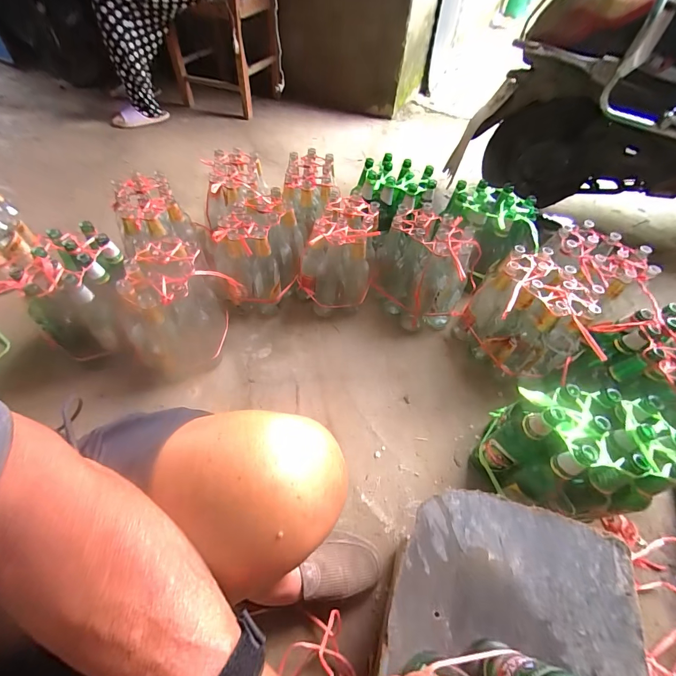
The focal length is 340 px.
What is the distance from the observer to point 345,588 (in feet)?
1.89

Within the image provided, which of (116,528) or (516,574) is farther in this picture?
(516,574)

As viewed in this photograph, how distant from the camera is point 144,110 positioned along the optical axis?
172.1 cm

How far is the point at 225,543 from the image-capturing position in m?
0.22

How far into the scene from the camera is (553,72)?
1012mm

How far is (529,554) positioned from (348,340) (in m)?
0.61

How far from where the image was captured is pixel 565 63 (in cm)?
97.3

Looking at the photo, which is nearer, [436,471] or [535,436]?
[535,436]

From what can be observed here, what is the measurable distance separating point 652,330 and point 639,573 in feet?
1.53

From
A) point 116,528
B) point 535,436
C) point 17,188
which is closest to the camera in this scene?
point 116,528

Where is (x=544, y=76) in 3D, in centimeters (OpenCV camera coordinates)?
(63.6, -81.0, 103.0)

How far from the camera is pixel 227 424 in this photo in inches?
10.10

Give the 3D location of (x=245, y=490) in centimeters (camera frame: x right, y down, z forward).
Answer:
(-6.2, 10.1, 22.4)

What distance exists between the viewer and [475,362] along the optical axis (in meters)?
0.94

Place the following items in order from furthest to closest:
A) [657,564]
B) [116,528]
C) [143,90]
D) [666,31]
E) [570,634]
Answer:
[143,90]
[666,31]
[657,564]
[570,634]
[116,528]

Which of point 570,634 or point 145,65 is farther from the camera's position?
point 145,65

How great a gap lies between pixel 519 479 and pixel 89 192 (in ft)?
6.21

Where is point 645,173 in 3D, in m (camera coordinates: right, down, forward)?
(1.029, -0.555, 1.139)

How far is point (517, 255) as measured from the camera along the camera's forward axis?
2.660ft

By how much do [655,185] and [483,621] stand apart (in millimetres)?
1449

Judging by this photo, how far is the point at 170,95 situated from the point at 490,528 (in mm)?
2400

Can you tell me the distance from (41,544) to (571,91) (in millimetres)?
1486

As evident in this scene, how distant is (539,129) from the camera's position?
3.678 feet
